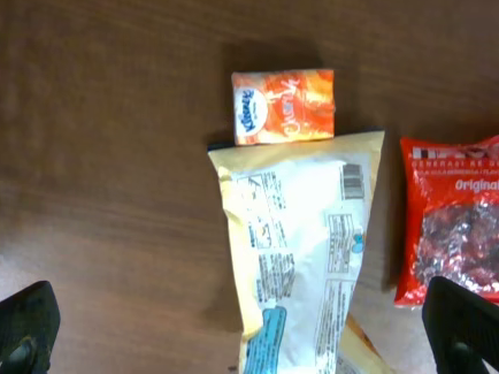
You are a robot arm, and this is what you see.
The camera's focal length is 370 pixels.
After a vertical flip (top swapped with bottom), which half of the image would the packet near (468, 214) be in, right or left?
right
If the photo is revealed on screen with an upward wipe, which of the packet near (468, 214) or the glossy foil snack pouch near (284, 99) shows up first?
the packet
If the picture were mirrored top-to-bottom, would the packet near (468, 214) then sit nearer the bottom edge than the glossy foil snack pouch?
no
Which way, left or right in the image, would the packet near (468, 214) be shoved if the glossy foil snack pouch were pushed straight into it?
right
